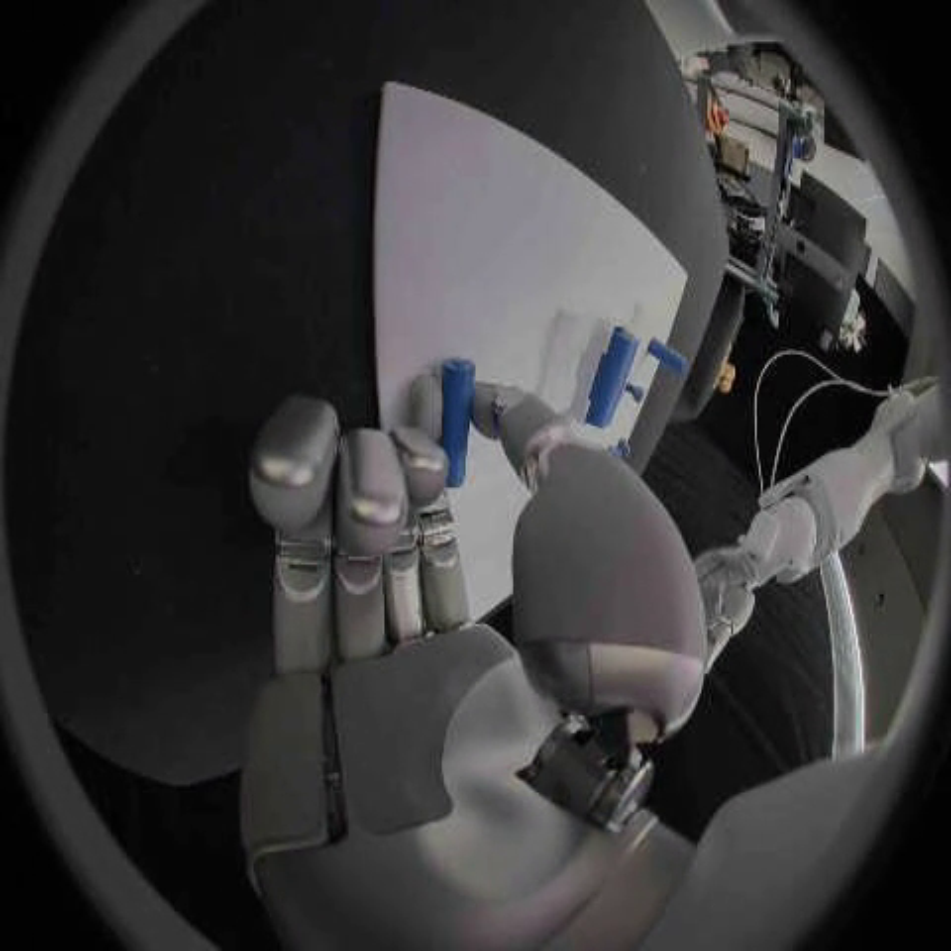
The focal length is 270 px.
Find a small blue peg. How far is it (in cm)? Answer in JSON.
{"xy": [458, 417], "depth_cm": 11.9}
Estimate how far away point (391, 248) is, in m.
0.08
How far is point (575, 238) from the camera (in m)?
0.12
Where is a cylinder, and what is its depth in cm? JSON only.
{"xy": [609, 375], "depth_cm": 16.6}
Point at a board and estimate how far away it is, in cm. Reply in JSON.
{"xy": [516, 220], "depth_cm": 9.8}
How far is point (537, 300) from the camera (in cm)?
12.9
